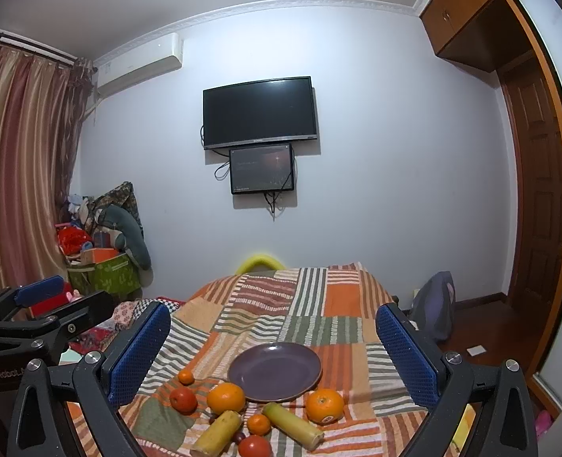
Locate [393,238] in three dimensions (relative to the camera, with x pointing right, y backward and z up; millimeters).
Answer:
(762, -1541, -60)

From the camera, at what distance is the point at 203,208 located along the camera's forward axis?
1627 mm

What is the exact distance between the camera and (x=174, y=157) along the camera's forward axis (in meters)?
1.599

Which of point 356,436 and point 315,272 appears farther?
point 315,272

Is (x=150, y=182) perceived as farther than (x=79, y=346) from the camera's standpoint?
Yes

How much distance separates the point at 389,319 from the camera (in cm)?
10.3

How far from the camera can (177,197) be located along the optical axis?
163.2 centimetres

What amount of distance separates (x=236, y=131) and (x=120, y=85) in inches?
50.73

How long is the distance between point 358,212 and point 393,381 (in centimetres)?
126.3

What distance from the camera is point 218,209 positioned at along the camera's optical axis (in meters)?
1.620

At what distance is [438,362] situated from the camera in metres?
0.066

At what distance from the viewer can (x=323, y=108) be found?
1.472 metres

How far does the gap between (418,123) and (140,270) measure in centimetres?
239.0

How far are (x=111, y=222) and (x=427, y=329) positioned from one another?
2308mm

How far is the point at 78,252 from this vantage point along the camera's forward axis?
4.353 ft

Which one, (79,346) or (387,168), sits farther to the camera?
(387,168)

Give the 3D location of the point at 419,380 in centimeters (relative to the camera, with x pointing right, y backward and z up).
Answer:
(5.4, -6.9, -5.7)

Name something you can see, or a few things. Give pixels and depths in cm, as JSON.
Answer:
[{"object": "backpack", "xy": [436, 304], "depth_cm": 128.6}, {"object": "empty purple plate", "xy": [275, 371], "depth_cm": 45.9}]
